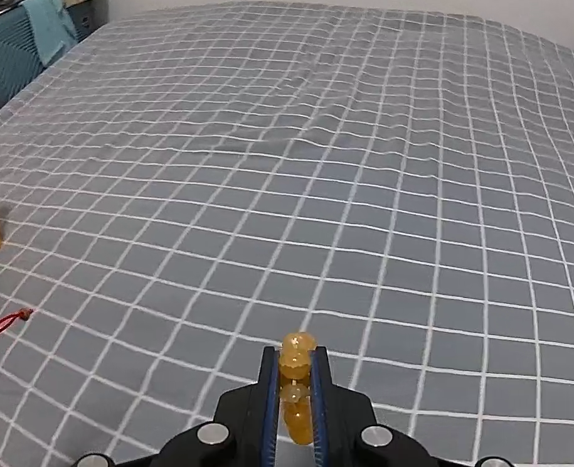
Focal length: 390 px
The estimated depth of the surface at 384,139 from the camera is 51.5 cm.
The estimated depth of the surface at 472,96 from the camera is 60.1 cm.
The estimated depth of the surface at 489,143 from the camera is 50.7 cm.
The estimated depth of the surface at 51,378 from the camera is 26.7 cm.
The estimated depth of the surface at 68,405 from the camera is 25.1 cm.
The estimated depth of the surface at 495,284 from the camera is 32.2 cm.
